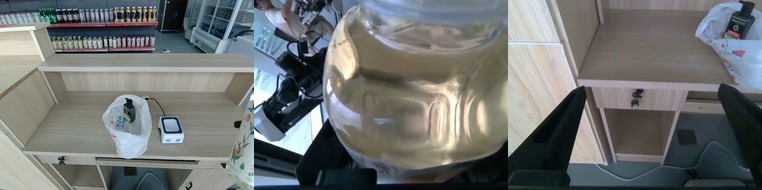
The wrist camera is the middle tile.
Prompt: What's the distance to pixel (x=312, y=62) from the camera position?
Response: It's 60 cm away.

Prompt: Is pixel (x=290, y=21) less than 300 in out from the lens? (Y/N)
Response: Y

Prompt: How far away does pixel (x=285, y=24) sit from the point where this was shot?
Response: It's about 345 cm away.

